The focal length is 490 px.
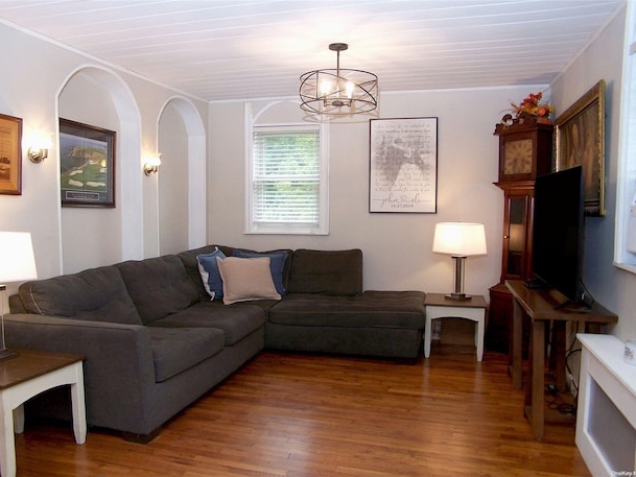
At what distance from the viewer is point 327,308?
13.9 ft

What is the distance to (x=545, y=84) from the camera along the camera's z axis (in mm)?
4488

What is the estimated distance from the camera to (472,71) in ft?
13.5

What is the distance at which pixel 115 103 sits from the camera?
416cm

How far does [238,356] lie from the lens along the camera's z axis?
12.3 feet

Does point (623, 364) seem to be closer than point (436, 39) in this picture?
Yes

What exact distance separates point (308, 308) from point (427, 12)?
2.50 meters

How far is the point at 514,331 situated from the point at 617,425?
56.9 inches

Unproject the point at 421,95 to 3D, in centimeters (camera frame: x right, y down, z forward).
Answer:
(101, -140, 481)

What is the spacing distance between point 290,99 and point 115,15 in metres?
2.40

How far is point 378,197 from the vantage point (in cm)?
495

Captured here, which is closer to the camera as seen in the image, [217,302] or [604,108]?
[604,108]

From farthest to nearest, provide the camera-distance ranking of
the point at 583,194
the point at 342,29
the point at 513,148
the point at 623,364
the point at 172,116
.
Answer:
1. the point at 172,116
2. the point at 513,148
3. the point at 342,29
4. the point at 583,194
5. the point at 623,364

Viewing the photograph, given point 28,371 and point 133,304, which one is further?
point 133,304

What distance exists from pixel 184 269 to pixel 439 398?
2409 millimetres

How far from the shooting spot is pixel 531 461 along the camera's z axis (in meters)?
2.54

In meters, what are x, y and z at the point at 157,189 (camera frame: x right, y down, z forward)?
(-1.48, -0.45, 4.51)

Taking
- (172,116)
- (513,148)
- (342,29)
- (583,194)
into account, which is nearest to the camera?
(583,194)

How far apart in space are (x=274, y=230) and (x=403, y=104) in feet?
6.09

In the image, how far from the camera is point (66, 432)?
111 inches

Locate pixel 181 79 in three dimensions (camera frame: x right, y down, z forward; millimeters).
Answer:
(-1228, -1424, 4397)

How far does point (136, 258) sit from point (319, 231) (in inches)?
72.2

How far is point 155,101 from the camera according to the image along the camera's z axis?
14.5ft
